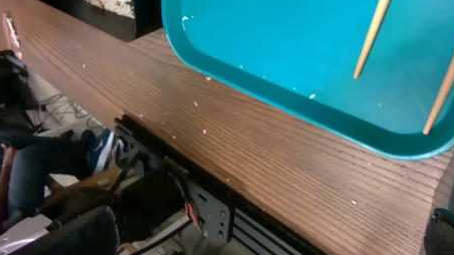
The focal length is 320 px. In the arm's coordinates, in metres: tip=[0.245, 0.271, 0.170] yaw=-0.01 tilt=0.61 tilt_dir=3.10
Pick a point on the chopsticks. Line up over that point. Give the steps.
Chopsticks: at (387, 2)
Spot straight below the gripper: (413, 74)
Error right in the image ≈ -0.024 m
Error up in the image ≈ 0.047 m
Image right, in the arm's axes = (cos(yaw), sin(yaw)) = (cos(-0.01), sin(-0.01)) = (1.000, -0.010)
Image up, in the arm's axes = (-sin(yaw), cos(yaw)) = (0.010, 1.000)
Move = error right × image right + error up × image up = -0.024 × (1.000, -0.010) + 0.047 × (0.010, 1.000) = (-0.024, 0.047) m
Goal = tip + move = (0.245, 0.271) + (-0.024, 0.047) = (0.221, 0.318) m
Length of the move = √((-0.024)² + 0.047²) = 0.053 m
Lined up to begin with (within 0.02 m)? 0.053 ≥ 0.02, so no
